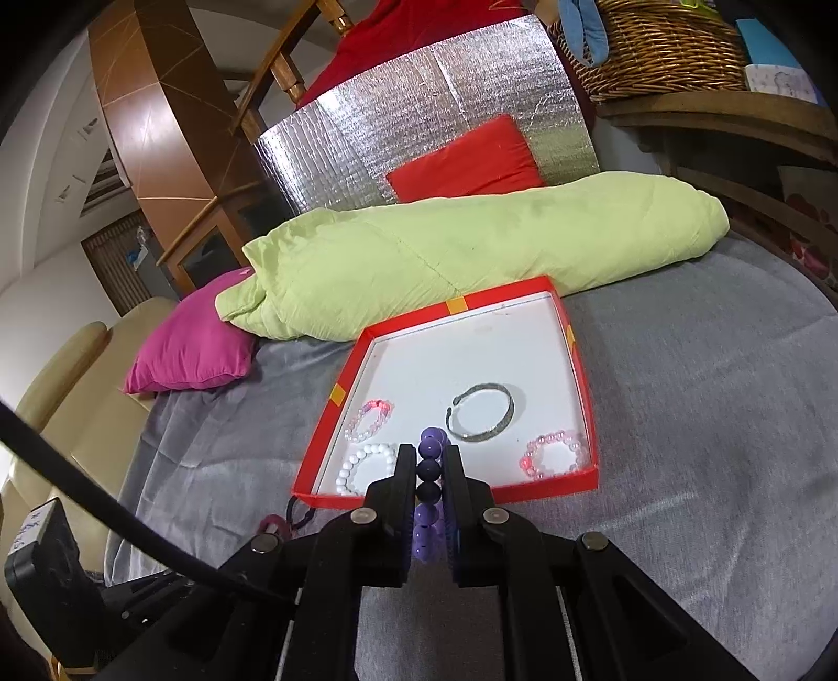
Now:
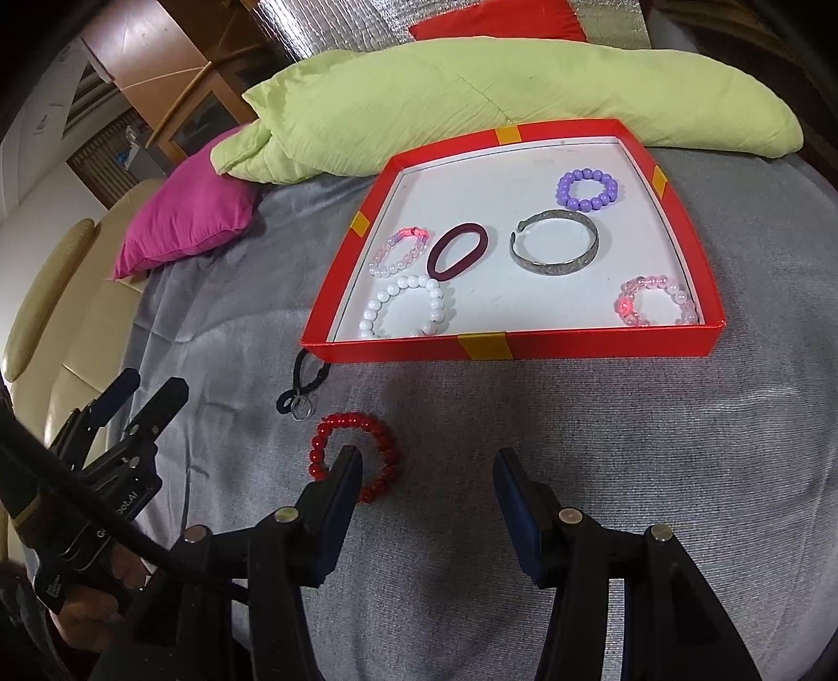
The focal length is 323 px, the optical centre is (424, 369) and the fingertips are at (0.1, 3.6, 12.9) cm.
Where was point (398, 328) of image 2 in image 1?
[364, 485]
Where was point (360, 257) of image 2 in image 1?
[338, 423]
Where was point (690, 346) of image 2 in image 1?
[577, 486]
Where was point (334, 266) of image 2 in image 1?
[318, 430]
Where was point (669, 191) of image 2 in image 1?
[575, 348]
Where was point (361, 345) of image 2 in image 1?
[338, 498]
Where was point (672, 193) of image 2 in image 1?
[577, 349]
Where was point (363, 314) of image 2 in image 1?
[339, 472]
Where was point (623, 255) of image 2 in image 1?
[534, 414]
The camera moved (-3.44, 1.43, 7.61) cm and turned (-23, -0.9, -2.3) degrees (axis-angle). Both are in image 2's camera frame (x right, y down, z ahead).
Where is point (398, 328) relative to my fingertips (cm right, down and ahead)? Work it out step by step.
In image 1: (364, 485)
Lens distortion: too large to triangulate
Depth by eye ≈ 22.0 cm
Right of the camera = (x − centre x) × depth / focal length = (398 − 424) × 22.0 / 323 = -1.8 cm
Down from the camera = (y − centre y) × depth / focal length = (328 − 369) × 22.0 / 323 = -2.8 cm
From the fingertips = (right, down, depth) − fingertips = (-1.8, -2.8, 22.0) − (0.1, 3.6, 12.9) = (-1.9, -6.4, 9.1) cm
Between the fingers? no
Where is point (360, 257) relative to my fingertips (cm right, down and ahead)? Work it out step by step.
In image 1: (338, 423)
Lens distortion: too large to triangulate
Depth by eye ≈ 27.6 cm
Right of the camera ≈ -5.8 cm
Down from the camera ≈ -10.1 cm
From the fingertips = (right, down, depth) − fingertips = (-5.8, -10.1, 27.6) − (0.1, 3.6, 12.9) = (-5.9, -13.7, 14.7) cm
Between the fingers? no
